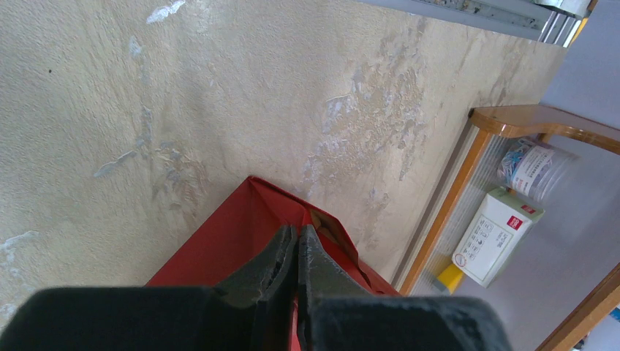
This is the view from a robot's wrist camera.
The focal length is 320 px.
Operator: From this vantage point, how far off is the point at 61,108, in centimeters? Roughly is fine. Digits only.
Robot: 11
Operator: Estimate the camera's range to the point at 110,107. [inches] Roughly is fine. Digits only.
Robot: 5
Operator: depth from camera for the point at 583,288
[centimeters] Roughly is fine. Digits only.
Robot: 39
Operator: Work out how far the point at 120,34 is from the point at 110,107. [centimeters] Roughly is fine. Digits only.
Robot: 3
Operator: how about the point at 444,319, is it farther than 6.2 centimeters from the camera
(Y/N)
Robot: N
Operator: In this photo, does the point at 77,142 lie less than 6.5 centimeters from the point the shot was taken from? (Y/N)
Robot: N
